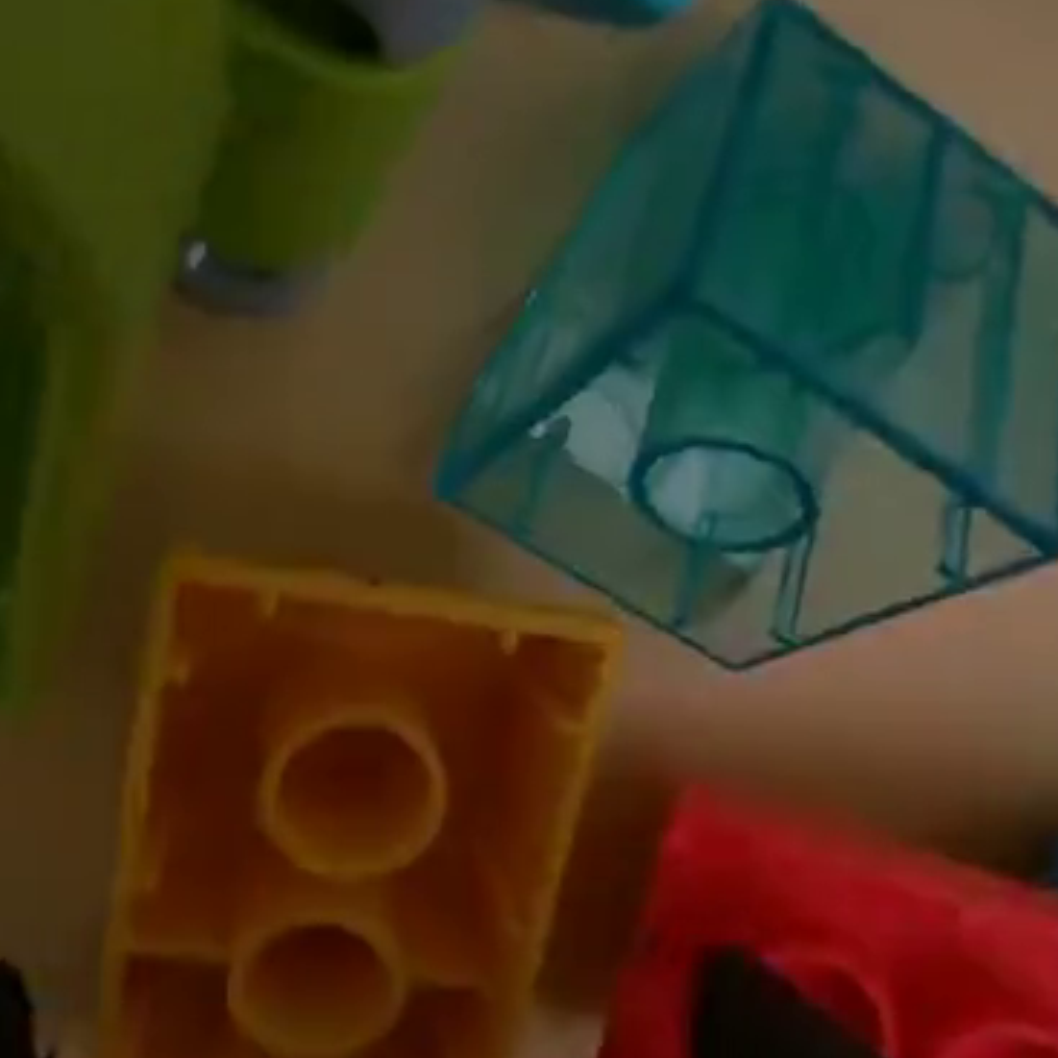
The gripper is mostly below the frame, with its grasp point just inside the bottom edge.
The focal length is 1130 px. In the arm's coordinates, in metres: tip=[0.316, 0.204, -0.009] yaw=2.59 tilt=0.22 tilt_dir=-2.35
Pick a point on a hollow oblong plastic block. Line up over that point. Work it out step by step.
Hollow oblong plastic block: at (315, 987)
Spot straight below the gripper: (370, 1019)
Offset right in the image ≈ -0.004 m
Offset up in the image ≈ 0.009 m
Image right, in the arm's axes = (cos(yaw), sin(yaw)) = (cos(2.59), sin(2.59)) = (-0.852, 0.524)
Image up, in the arm's axes = (-sin(yaw), cos(yaw)) = (-0.524, -0.852)
Move = offset right × image right + offset up × image up = -0.004 × (-0.852, 0.524) + 0.009 × (-0.524, -0.852) = (-0.001, -0.010) m
Goal = tip + move = (0.316, 0.204) + (-0.001, -0.010) = (0.315, 0.194) m
Length of the move = √((-0.001)² + (-0.010)²) = 0.010 m
Lined up to begin with (within 0.02 m)? 0.010 < 0.02, so yes
